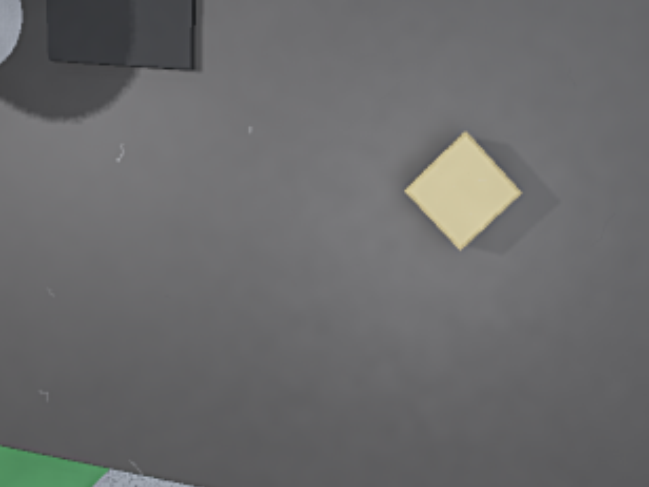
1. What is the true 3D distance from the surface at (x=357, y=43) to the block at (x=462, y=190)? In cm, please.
roughly 8.7 cm
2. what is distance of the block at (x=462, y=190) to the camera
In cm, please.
roughly 30.5 cm
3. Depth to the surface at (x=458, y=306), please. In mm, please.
roughly 344 mm
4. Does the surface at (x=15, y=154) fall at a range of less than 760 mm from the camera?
yes
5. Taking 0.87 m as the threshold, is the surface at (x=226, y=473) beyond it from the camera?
no
